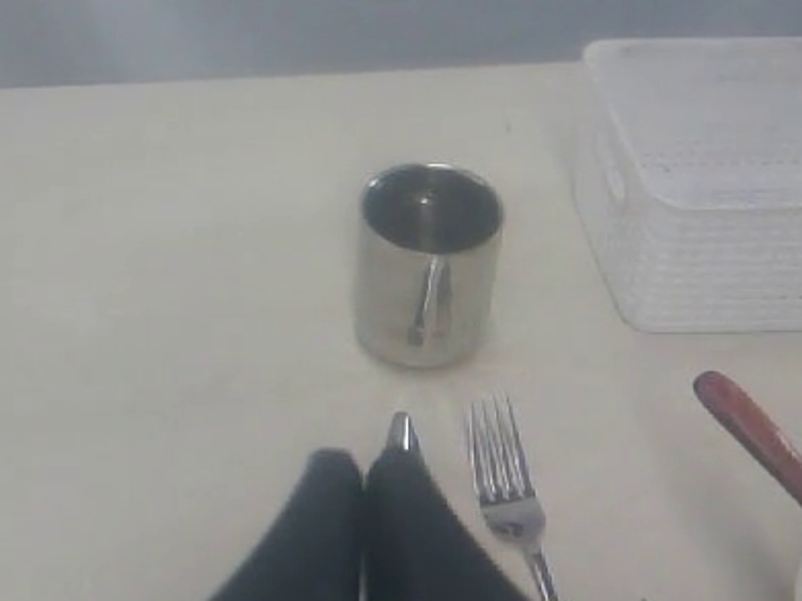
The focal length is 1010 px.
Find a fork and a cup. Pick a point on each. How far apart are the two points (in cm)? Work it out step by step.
Fork: at (501, 472), depth ≈ 44.7 cm
Cup: at (431, 216), depth ≈ 48.3 cm
Gap across the image ≈ 11.9 cm
Depth gap = 48.3 − 44.7 = 3.6 cm
Straight-line distance = √(gap across the image² + depth gap²) = √(11.9² + 3.6²) = 12.4 cm
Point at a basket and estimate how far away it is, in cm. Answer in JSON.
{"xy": [770, 183], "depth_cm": 62.3}
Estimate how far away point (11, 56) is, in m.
0.98
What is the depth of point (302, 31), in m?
1.05
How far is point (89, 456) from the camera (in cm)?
44.6
